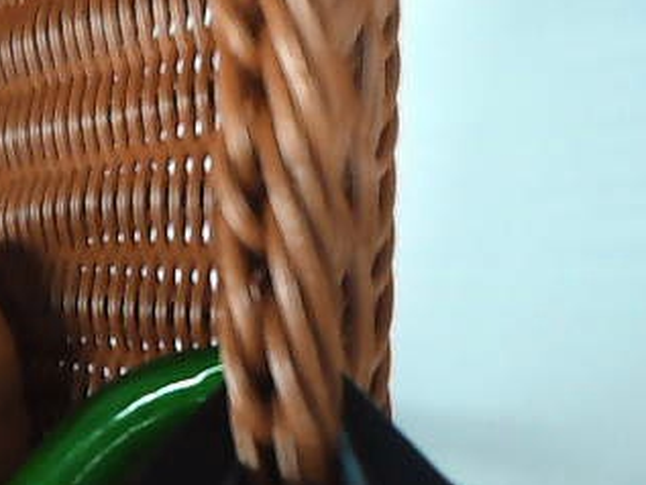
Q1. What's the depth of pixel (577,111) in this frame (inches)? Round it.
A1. about 14 inches

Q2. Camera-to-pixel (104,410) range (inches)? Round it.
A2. about 7 inches

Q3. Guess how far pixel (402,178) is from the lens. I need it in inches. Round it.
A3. about 16 inches

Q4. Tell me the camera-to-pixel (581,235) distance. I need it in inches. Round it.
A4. about 13 inches

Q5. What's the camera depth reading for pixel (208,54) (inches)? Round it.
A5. about 8 inches

